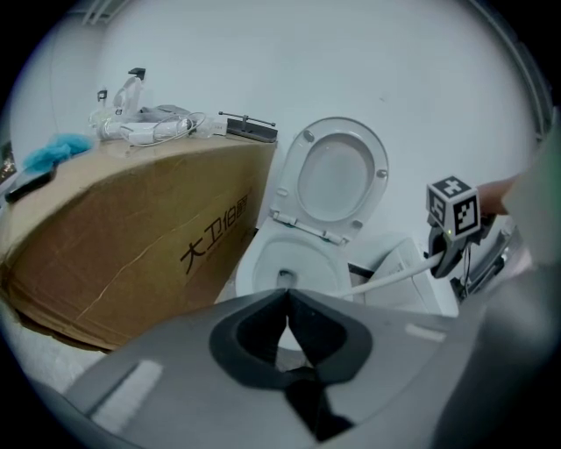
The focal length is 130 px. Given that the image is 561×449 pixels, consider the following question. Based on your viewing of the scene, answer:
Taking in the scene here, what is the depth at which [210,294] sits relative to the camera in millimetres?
450

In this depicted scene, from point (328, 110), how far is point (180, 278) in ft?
2.65

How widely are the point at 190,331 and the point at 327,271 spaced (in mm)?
512

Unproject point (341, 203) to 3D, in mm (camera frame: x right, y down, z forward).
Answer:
(204, -71, 443)

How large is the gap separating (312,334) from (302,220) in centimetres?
45.0

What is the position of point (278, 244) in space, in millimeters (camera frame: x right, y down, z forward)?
(-20, 81, 521)

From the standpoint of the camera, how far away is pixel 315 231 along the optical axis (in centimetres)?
52.1

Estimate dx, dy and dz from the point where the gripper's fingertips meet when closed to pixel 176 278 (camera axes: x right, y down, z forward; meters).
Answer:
(-0.240, 0.065, 0.120)

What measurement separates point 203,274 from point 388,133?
0.95 meters

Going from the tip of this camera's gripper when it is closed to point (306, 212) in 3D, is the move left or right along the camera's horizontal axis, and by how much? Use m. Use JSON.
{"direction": "right", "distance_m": 0.075}

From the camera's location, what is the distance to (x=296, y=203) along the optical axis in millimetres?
471

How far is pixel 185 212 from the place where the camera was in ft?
0.69

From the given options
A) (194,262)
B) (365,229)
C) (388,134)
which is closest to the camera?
(194,262)

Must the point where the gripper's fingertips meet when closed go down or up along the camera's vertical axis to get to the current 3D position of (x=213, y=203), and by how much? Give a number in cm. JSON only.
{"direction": "up", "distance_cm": 10.2}

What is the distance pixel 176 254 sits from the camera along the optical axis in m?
0.22

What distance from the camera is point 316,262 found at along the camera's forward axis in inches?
21.12

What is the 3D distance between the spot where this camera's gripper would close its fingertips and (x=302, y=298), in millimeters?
26

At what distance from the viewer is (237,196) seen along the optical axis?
0.42m

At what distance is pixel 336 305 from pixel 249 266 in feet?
0.99

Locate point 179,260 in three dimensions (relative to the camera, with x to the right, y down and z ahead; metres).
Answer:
(-0.216, 0.077, 0.229)

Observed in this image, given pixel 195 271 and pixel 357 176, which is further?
pixel 357 176

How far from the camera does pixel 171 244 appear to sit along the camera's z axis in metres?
0.20

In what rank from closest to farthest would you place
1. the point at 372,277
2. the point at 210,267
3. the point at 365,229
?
the point at 210,267 → the point at 365,229 → the point at 372,277

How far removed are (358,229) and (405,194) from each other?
18.15 inches

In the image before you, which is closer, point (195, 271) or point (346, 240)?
point (195, 271)

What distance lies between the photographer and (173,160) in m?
0.14
